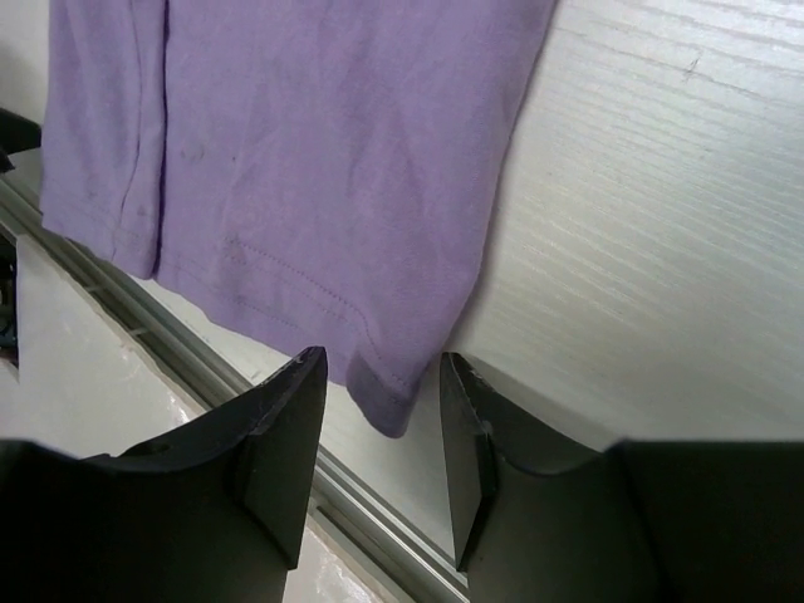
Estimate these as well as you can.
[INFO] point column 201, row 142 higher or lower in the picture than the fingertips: Higher
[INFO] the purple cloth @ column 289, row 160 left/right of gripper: Left
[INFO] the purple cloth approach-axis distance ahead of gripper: 7 cm
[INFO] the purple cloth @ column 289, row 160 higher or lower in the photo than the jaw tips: Higher
